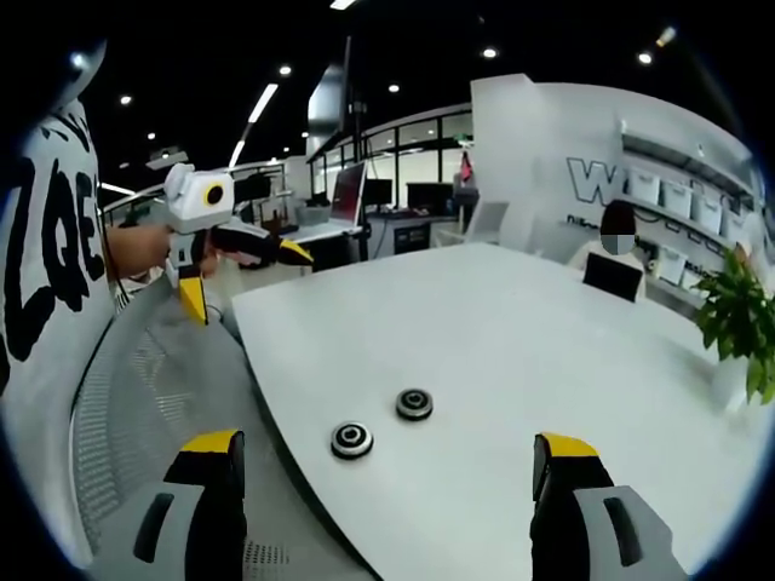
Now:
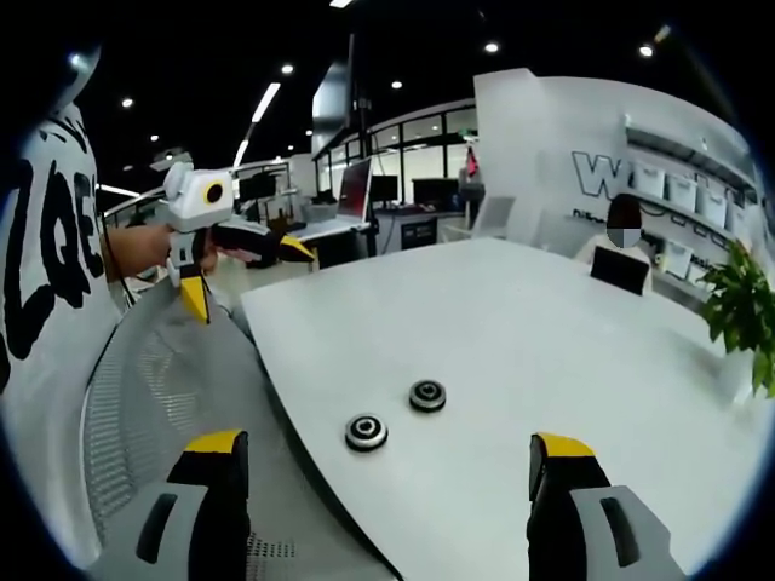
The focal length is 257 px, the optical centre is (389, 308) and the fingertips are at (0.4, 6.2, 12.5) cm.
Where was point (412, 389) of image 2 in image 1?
[398, 397]
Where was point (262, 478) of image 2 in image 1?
[251, 483]
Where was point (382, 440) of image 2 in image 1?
[367, 448]
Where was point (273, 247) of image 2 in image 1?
[272, 250]
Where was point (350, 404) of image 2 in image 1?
[338, 411]
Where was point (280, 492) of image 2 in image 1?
[267, 497]
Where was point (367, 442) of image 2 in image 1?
[352, 450]
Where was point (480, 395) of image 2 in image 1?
[468, 402]
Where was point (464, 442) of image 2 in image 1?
[451, 450]
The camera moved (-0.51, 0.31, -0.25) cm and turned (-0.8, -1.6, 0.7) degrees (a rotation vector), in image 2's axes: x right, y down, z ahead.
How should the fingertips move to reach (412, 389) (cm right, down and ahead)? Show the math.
In image 1: (398, 397)
Lens distortion: small
With the camera's turn undone = (398, 397) rotated by (0.8, 1.6, -0.7) degrees = (406, 393)
Parallax in x = 406 - 412 = -6 px, too small to triangulate
Depth by eye ≈ 28.8 cm
Right of the camera ≈ 2.6 cm
Down from the camera ≈ 9.4 cm
From the fingertips = (right, down, depth) - fingertips = (2.6, 9.4, 28.8) - (0.4, 6.2, 12.5) = (2.2, 3.2, 16.3) cm
Would the fingertips close on that exact spot? no
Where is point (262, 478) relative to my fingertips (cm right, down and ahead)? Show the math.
In image 1: (251, 483)
Lens distortion: too large to triangulate
Depth by eye ≈ 18.4 cm
Right of the camera ≈ -12.2 cm
Down from the camera ≈ 16.3 cm
From the fingertips = (right, down, depth) - fingertips = (-12.2, 16.3, 18.4) - (0.4, 6.2, 12.5) = (-12.6, 10.1, 5.9) cm
Would the fingertips close on that exact spot? no
